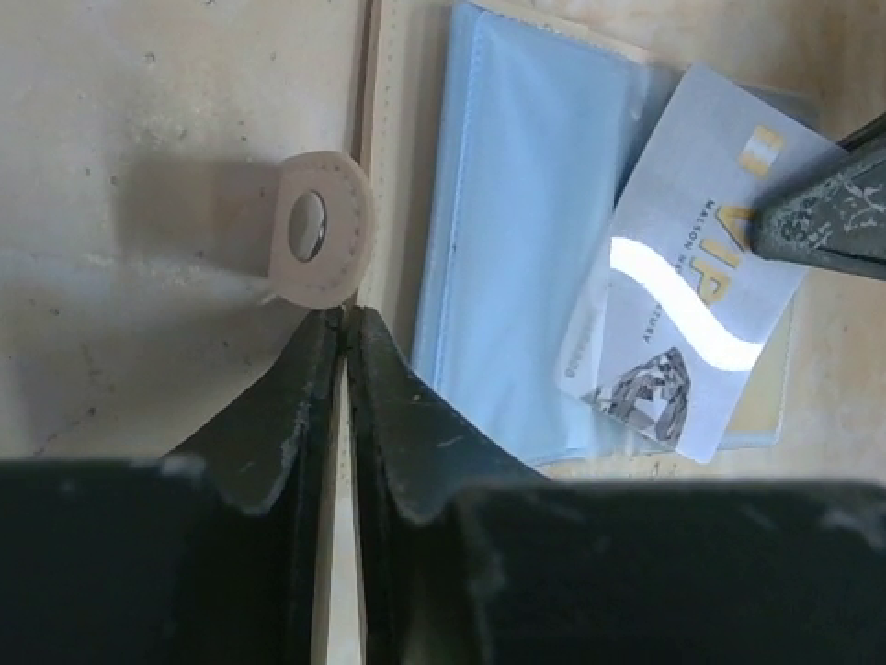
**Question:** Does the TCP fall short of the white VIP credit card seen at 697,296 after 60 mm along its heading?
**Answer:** no

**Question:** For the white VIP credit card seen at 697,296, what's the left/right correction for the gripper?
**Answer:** right 8.7 cm

